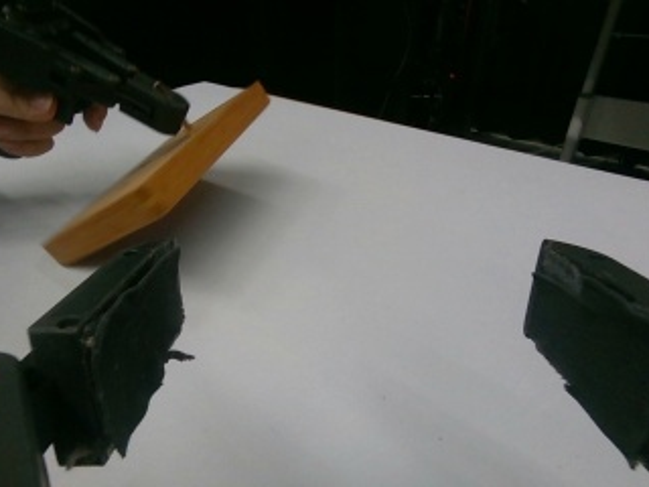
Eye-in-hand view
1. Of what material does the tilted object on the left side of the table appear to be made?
It appears to be wood.
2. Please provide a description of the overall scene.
A white tabletop stands before a dark background, with two dark gripper fingers in the foreground. On the left, a hand is beside a black device that meets a tilted brown board. The rest of the tabletop is largely clear.
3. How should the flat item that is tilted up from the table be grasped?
Firmly, by its opposite edges.
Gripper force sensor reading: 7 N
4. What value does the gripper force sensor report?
The gripper force sensor reports 7 N.
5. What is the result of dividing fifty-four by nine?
Six.
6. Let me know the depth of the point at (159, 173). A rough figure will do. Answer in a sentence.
Relative to the camera, the point at (159, 173) sits at a depth of 25 centimetres.
